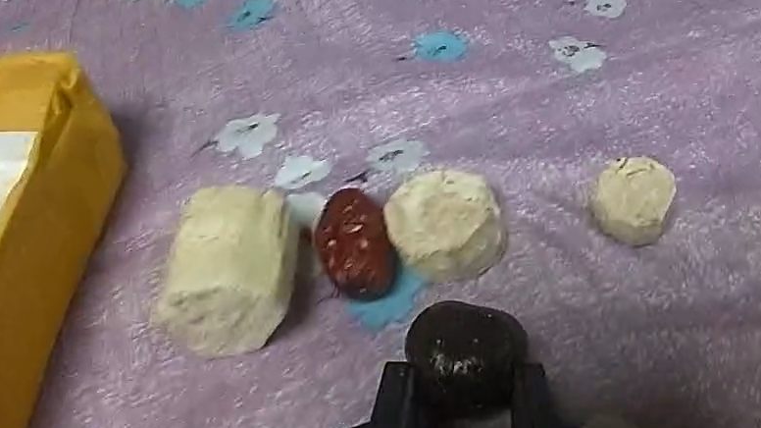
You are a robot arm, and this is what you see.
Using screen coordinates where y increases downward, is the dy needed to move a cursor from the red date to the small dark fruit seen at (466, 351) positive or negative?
positive
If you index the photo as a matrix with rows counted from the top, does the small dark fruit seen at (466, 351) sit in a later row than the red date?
yes
